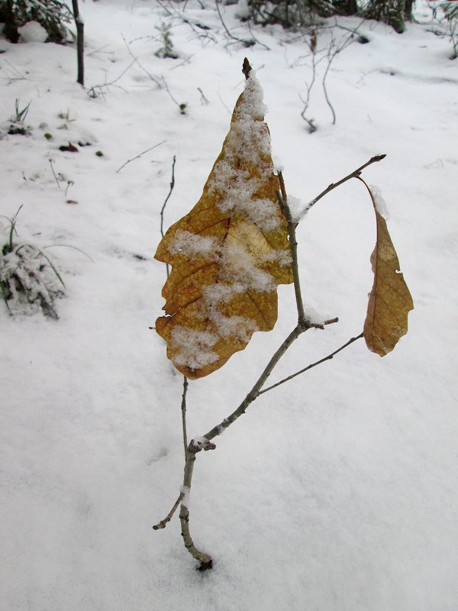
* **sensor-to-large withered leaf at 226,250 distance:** 19.0 centimetres
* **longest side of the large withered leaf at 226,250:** 12.3 centimetres
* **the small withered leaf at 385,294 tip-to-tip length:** 7.3 centimetres
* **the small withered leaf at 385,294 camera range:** 19.9 centimetres
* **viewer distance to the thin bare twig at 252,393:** 22.8 centimetres
